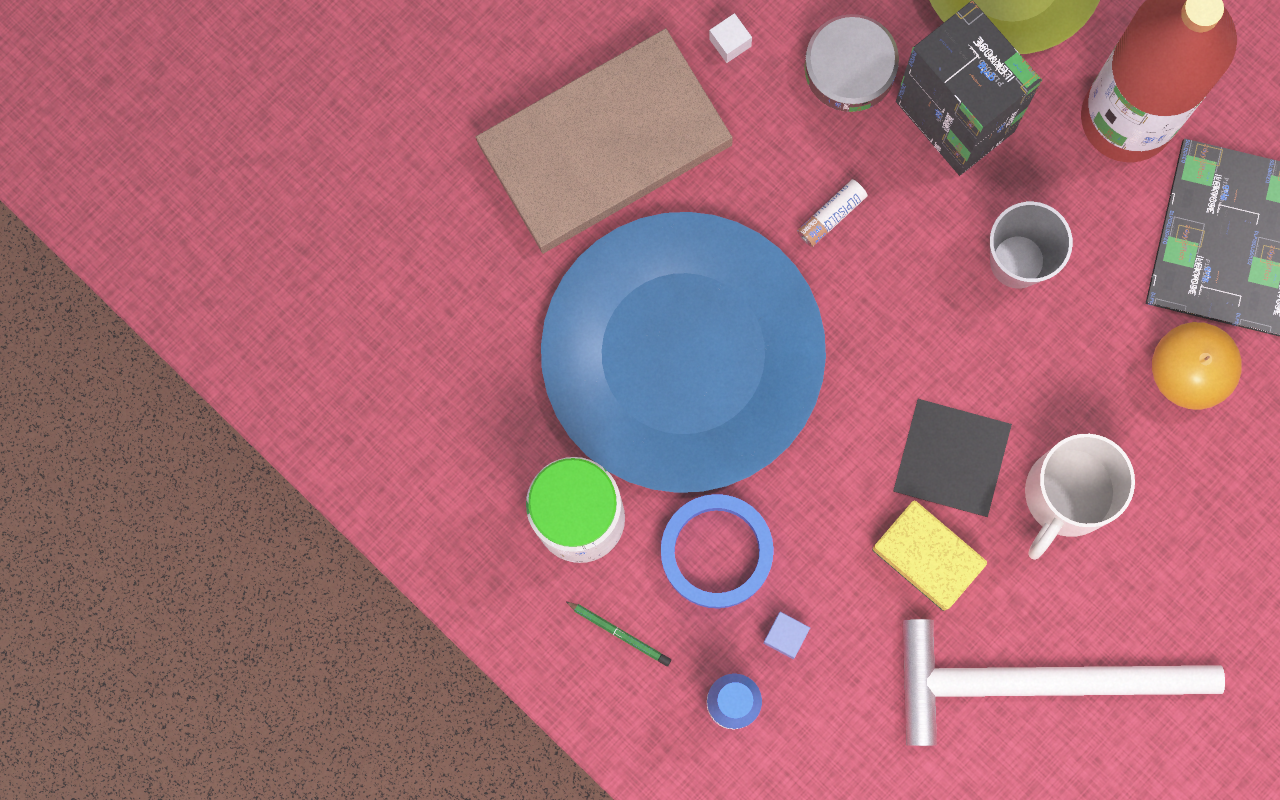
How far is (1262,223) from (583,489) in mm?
678

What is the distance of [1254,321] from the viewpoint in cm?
204.2

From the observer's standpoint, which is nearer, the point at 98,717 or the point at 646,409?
the point at 646,409

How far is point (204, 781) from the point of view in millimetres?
2885

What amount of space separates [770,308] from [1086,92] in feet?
1.17

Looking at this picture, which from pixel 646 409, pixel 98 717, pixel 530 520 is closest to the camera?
pixel 530 520

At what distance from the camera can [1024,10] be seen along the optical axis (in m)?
2.10

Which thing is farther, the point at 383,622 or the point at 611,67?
the point at 383,622

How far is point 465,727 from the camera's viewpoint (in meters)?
2.89

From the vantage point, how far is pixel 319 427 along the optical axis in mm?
2056

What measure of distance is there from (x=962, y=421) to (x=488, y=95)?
0.53 metres

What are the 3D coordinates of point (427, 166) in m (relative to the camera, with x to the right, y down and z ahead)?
(-0.197, -0.216, 2.090)

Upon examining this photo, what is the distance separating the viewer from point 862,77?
6.750ft

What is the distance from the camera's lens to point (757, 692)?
1925mm

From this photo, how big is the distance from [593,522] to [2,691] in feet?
4.31

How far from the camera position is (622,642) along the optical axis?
2020mm

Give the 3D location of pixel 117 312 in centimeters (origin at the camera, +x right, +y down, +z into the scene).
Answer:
(-48.1, -8.1, 207.6)
